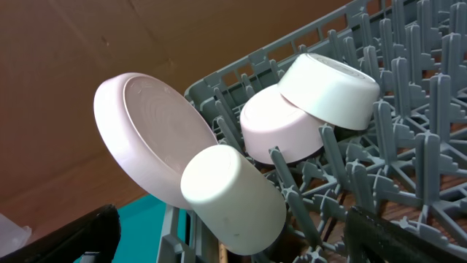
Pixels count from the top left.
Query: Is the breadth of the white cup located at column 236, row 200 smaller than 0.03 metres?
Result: no
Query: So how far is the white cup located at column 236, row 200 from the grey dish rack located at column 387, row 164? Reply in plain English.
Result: Roughly 0.174 metres.
